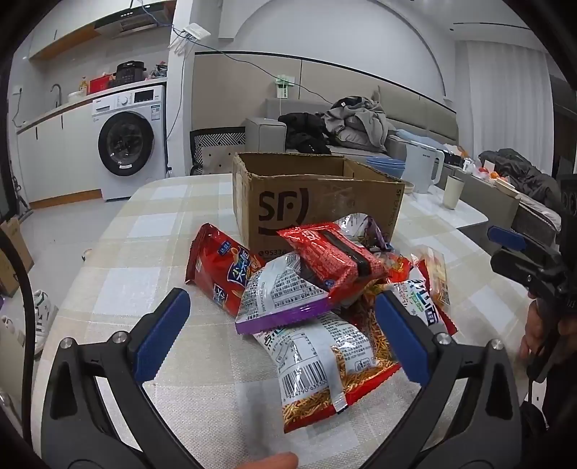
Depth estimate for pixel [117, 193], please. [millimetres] Roughly 1983 mm from the viewpoint.
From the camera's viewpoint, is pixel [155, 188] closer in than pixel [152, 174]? Yes
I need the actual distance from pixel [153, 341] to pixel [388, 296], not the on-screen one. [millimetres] Roughly 112 mm.
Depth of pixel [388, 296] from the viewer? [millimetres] That's 102 mm.
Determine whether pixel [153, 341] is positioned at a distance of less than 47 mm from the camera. No
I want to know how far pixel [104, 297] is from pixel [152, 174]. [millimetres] Approximately 2197 mm.
